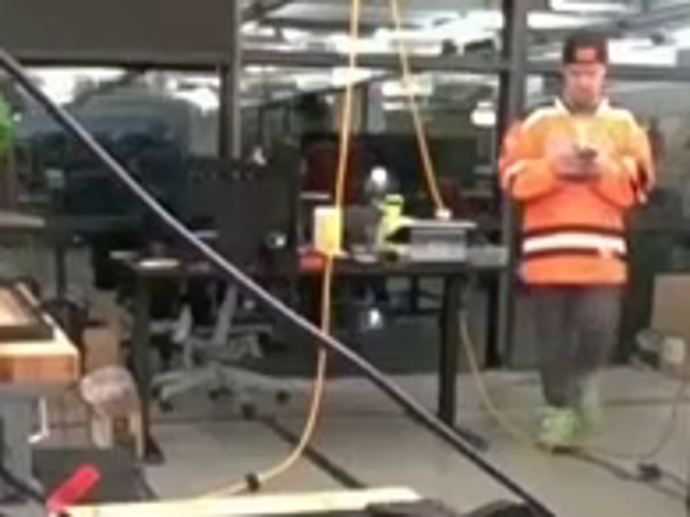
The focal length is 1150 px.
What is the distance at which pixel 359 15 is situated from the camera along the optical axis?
4652 mm

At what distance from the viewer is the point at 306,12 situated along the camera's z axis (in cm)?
464.3

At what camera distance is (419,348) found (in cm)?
467.8

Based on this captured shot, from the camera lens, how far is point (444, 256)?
415.2 cm

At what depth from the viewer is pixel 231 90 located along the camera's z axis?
452.2cm

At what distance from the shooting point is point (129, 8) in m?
4.432

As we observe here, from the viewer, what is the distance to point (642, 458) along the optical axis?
163.73 inches

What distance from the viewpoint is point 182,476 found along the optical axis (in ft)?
11.675

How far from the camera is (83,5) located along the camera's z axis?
438.6 cm
